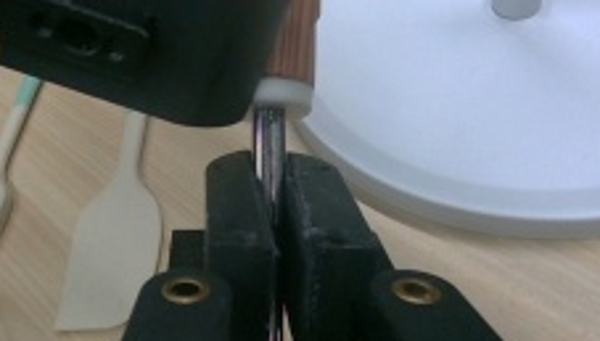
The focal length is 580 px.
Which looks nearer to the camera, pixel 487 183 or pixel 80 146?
pixel 487 183

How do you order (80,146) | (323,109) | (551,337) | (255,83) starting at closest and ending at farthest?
(255,83) → (551,337) → (323,109) → (80,146)

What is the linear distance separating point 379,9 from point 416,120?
2.61 inches

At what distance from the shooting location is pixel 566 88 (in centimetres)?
22.9

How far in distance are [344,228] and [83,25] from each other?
0.042 m

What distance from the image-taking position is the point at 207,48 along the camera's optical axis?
0.258 ft

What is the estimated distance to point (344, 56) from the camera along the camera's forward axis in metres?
0.257

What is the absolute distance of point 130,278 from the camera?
0.222m

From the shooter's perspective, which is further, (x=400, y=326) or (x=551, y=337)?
(x=551, y=337)

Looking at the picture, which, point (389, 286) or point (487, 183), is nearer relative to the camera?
point (389, 286)

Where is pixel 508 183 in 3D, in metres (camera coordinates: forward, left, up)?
(0.210, -0.071, -0.004)

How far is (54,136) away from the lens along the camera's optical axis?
0.276 meters

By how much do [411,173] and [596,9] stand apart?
0.346 feet

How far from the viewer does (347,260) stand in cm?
7.2

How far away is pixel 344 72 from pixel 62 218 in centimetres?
14.0

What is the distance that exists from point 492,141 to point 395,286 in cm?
16.2

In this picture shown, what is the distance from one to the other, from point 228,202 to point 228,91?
0.054ft

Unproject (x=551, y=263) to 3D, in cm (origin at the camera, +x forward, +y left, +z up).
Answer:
(20.3, -8.1, -3.0)

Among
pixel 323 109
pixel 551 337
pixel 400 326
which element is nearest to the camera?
pixel 400 326

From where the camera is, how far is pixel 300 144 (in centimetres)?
24.8

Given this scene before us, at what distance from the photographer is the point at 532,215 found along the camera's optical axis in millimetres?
201

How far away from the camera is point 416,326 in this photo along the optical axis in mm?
65

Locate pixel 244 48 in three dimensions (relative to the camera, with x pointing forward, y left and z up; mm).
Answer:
(81, 8, 17)
